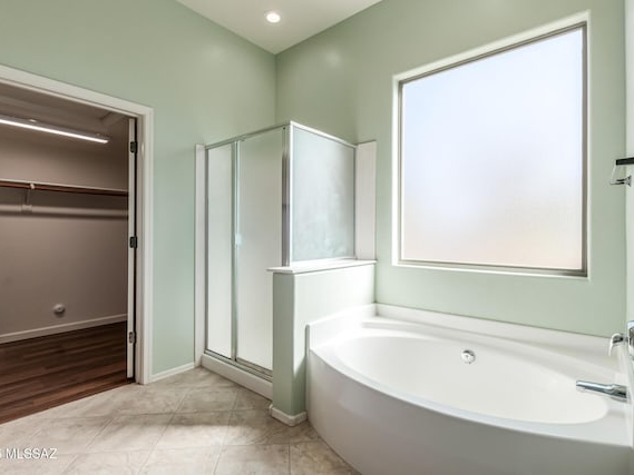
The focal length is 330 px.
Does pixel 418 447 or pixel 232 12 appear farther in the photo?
pixel 232 12

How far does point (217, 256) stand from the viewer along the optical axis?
2841 mm

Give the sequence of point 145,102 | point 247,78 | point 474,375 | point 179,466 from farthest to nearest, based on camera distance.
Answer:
point 247,78, point 145,102, point 474,375, point 179,466

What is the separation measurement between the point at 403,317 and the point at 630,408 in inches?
55.2

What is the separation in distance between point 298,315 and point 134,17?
252 centimetres

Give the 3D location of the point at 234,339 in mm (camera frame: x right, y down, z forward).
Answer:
(-667, 829, 2673)

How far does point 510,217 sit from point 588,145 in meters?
0.55

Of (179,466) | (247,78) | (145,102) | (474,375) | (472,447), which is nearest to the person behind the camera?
(472,447)

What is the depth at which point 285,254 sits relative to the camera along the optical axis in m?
2.20

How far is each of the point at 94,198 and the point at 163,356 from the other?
2.66 m

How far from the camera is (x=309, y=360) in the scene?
2.04m

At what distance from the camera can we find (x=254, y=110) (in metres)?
3.34

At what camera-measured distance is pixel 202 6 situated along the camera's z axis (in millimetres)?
2765

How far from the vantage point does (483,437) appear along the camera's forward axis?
3.97ft

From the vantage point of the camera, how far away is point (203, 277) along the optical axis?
9.53 feet

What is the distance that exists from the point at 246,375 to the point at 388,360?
3.51 ft

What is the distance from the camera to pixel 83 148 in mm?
4150

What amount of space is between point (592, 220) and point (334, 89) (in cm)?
216

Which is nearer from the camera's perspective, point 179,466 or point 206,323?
point 179,466

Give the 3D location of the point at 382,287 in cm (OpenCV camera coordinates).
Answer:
(52, 40, 262)

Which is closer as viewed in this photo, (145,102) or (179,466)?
(179,466)

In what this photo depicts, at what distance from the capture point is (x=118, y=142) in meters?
4.27

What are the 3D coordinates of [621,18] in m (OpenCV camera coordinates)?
(1.56, -1.12, 1.69)
